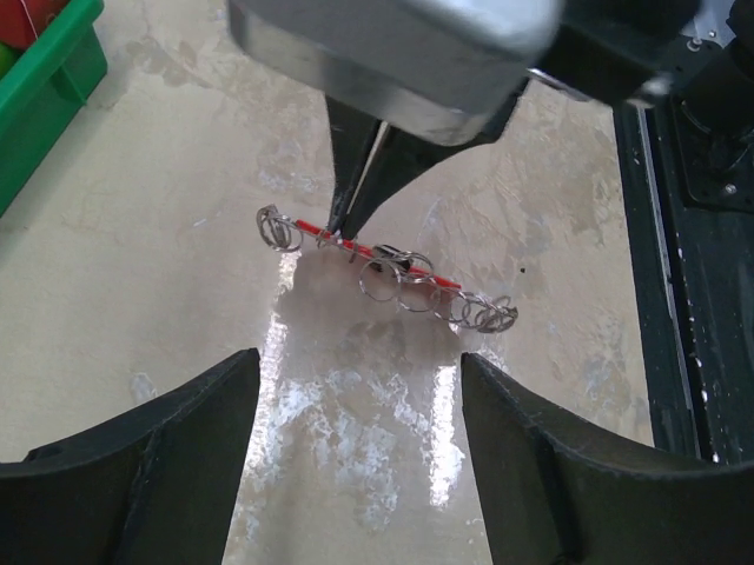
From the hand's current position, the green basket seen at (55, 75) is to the left.
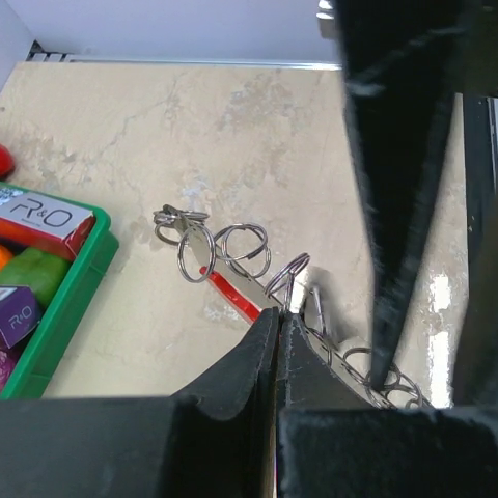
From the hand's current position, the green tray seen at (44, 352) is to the left.
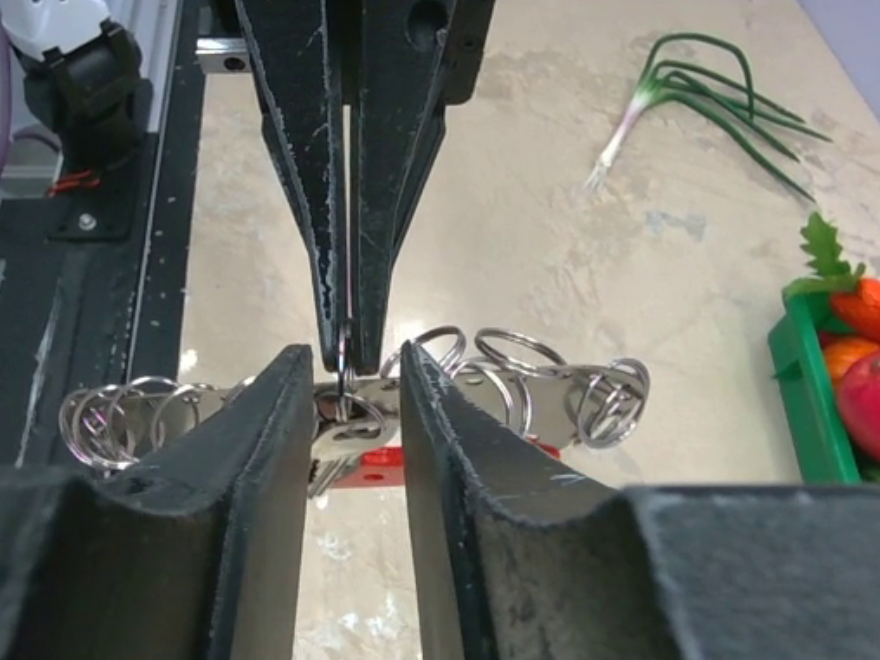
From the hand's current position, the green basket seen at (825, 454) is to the right.
